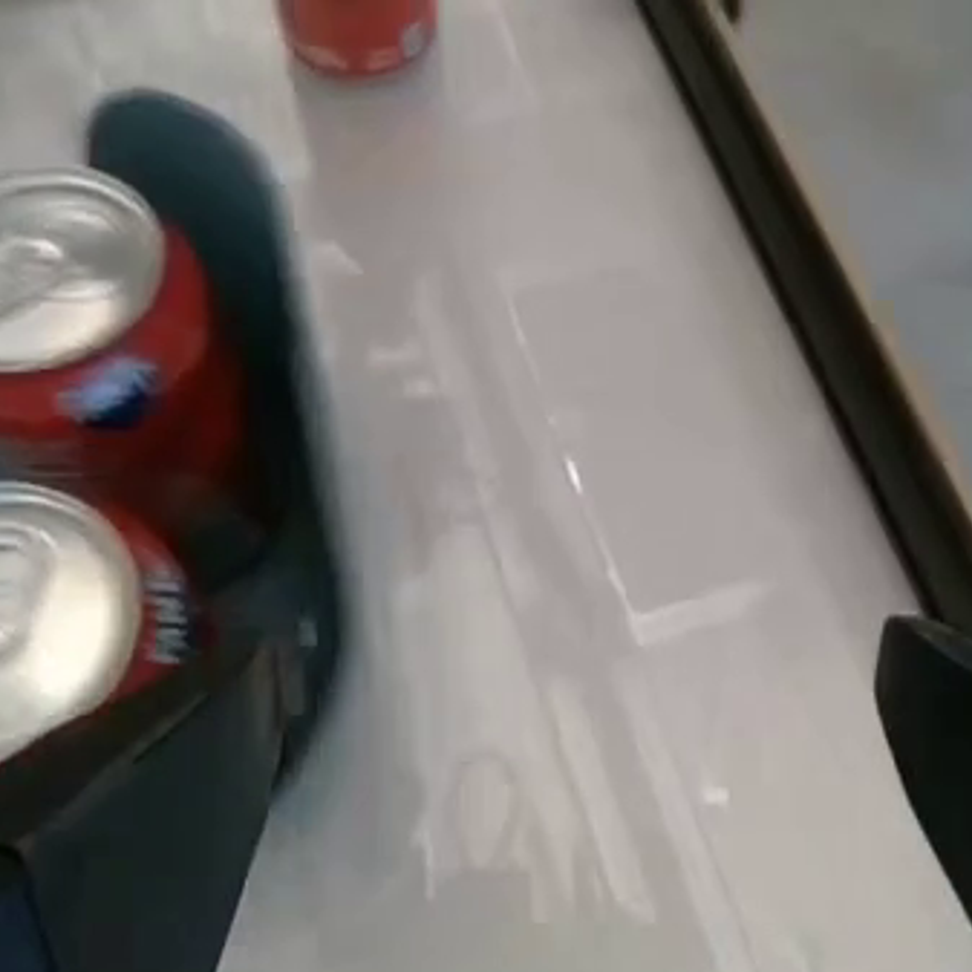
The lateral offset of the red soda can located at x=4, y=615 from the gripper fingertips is 10.0 cm left.
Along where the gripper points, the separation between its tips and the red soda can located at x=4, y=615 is 5.6 cm.
